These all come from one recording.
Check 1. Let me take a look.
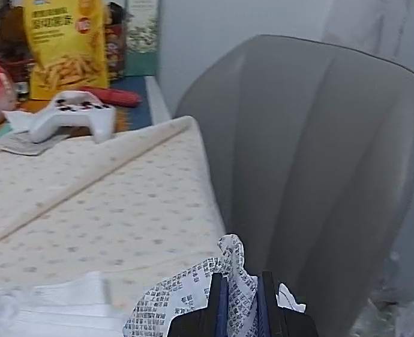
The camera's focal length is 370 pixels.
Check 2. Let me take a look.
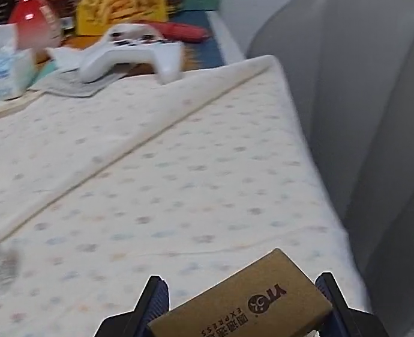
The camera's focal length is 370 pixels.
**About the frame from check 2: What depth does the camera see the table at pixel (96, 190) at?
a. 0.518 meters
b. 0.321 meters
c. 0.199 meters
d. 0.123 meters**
b. 0.321 meters

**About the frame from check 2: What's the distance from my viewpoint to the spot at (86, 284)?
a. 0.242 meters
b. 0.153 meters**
a. 0.242 meters

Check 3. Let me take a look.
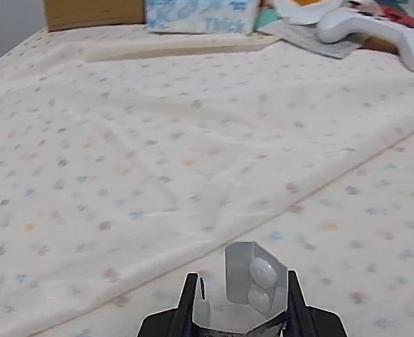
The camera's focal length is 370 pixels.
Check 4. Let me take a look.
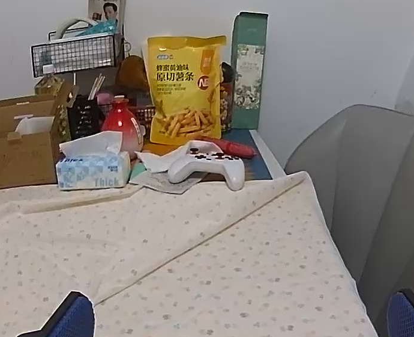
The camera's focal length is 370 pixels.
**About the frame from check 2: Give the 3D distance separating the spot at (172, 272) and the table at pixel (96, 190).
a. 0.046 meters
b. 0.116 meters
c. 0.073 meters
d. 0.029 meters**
b. 0.116 meters

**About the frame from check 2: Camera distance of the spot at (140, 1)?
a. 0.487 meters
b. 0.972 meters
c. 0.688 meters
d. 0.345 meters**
c. 0.688 meters

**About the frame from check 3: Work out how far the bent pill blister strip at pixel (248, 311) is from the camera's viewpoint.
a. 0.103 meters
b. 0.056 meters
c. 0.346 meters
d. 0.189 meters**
a. 0.103 meters

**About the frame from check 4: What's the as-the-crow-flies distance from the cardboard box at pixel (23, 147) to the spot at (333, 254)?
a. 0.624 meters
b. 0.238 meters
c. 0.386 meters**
a. 0.624 meters

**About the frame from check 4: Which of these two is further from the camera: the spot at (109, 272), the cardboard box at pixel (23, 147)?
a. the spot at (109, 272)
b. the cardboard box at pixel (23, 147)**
b. the cardboard box at pixel (23, 147)

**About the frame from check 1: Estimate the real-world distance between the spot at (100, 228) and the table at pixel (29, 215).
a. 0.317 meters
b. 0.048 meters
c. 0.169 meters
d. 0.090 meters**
d. 0.090 meters

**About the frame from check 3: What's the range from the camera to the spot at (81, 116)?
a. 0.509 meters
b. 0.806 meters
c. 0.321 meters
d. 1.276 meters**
c. 0.321 meters

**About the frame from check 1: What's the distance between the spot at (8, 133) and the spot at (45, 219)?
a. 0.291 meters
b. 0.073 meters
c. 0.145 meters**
a. 0.291 meters

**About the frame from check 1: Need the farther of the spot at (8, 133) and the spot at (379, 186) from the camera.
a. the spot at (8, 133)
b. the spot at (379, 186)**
a. the spot at (8, 133)

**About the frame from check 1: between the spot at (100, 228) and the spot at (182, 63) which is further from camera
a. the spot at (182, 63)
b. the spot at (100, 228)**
a. the spot at (182, 63)

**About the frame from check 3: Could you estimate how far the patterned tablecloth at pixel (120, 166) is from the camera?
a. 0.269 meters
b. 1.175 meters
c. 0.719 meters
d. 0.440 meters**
a. 0.269 meters

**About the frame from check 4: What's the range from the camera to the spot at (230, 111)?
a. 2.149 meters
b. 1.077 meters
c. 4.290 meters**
b. 1.077 meters

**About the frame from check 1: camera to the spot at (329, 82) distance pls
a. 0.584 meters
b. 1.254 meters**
a. 0.584 meters

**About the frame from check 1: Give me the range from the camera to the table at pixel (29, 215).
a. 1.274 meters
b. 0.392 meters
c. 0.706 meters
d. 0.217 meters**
b. 0.392 meters

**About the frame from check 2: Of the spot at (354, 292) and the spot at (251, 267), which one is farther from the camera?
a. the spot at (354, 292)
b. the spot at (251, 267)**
a. the spot at (354, 292)

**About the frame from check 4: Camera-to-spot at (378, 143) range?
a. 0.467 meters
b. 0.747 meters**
b. 0.747 meters

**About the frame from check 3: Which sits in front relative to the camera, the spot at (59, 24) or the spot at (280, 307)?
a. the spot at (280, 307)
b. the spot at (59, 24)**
a. the spot at (280, 307)

